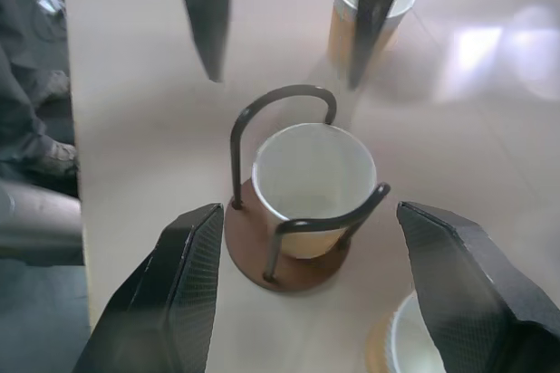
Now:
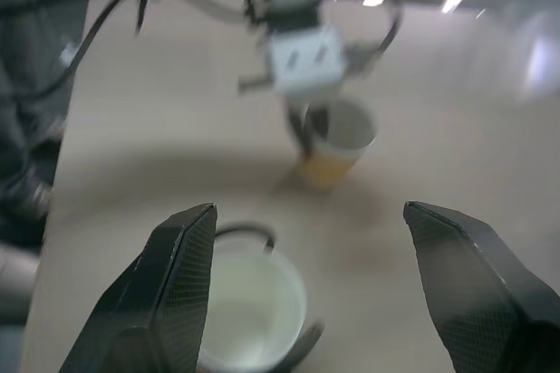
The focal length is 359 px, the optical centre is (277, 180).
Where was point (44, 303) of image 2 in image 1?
[92, 219]
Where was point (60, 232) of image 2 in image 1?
[88, 152]
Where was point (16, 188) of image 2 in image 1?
[33, 147]
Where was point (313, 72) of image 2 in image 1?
out of view
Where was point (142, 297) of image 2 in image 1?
on the gripper
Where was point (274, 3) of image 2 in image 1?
out of view
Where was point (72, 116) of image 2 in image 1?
[69, 37]
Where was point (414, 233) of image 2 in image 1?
on the gripper
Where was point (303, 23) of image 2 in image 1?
out of view
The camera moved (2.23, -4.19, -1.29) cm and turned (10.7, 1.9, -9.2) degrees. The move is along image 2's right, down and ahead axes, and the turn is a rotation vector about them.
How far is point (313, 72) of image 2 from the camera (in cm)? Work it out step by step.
Match in image 1: out of view, so can't triangulate
Depth by eye ≈ 23.7 cm
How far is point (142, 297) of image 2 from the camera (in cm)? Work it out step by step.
Match in image 1: it moves with the camera, so can't triangulate
Depth by eye ≈ 6.2 cm
